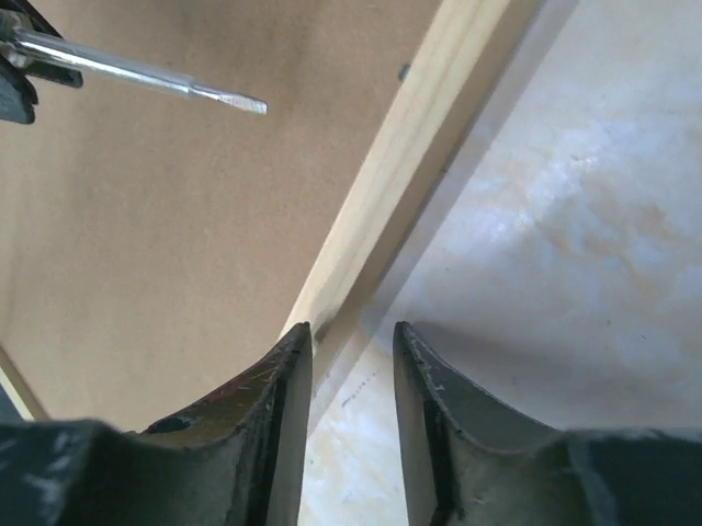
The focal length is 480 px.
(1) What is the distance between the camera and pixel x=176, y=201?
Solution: 19.9 cm
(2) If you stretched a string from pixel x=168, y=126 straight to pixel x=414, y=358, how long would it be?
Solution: 14.3 cm
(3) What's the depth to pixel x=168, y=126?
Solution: 19.1 cm
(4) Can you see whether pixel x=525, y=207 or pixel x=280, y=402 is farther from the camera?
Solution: Pixel x=525, y=207
